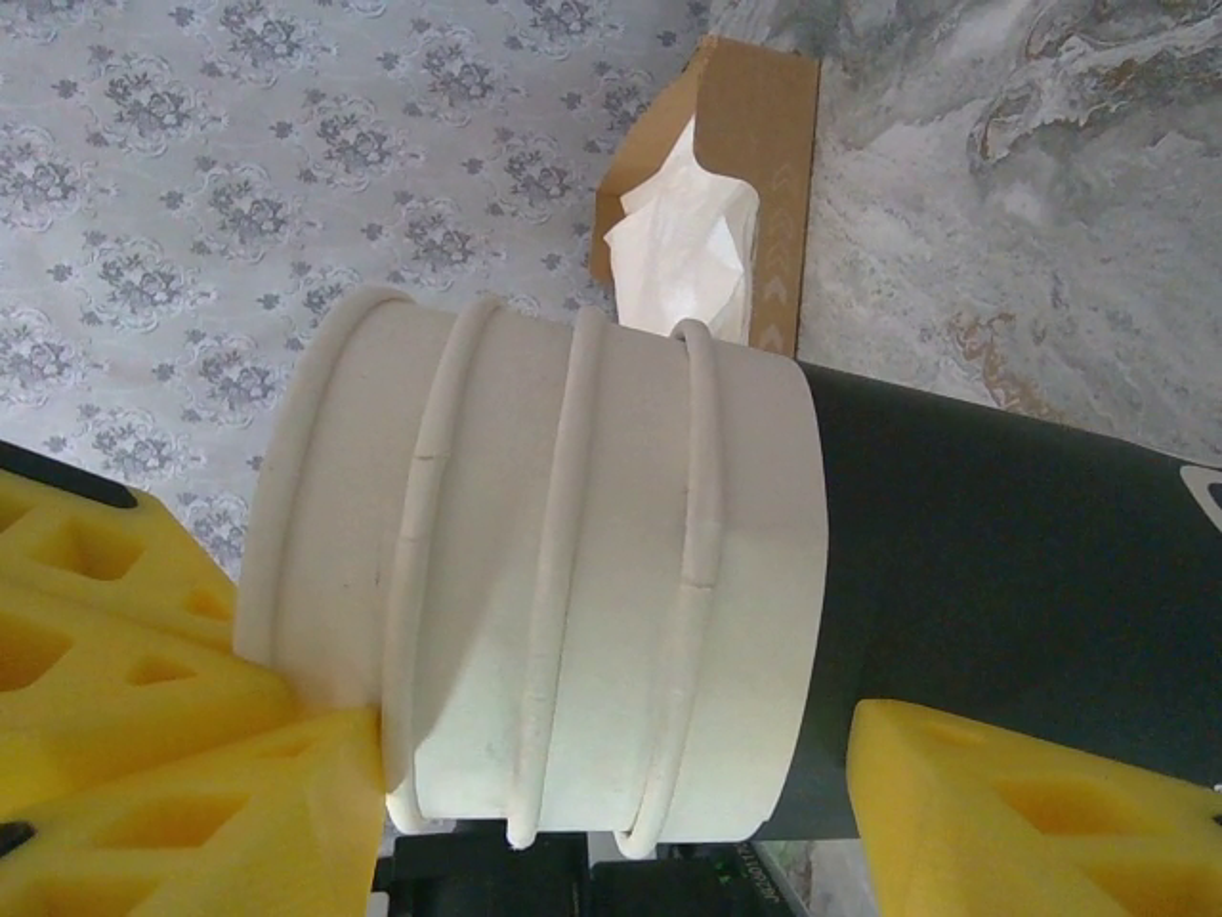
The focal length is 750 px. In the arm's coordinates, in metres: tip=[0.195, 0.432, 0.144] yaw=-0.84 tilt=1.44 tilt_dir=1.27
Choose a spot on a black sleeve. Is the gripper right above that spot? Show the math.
Black sleeve: pixel (1012, 575)
Spot straight below the gripper: (622, 741)
Gap right in the image ~ 0.021 m
Gap up in the image ~ 0.017 m
Image right, in the arm's axes = (cos(yaw), sin(yaw)) = (cos(-0.84), sin(-0.84)) = (0.667, -0.745)
Image up, in the arm's axes = (-sin(yaw), cos(yaw)) = (0.745, 0.667)
Move = gap right * image right + gap up * image up = 0.021 * (0.667, -0.745) + 0.017 * (0.745, 0.667) = (0.027, -0.004) m
Goal = tip + move = (0.195, 0.432) + (0.027, -0.004) = (0.222, 0.428) m
Length of the move = sqrt(0.027**2 + (-0.004)**2) = 0.027 m
Lined up (within 0.02 m)? 0.027 >= 0.02, so no
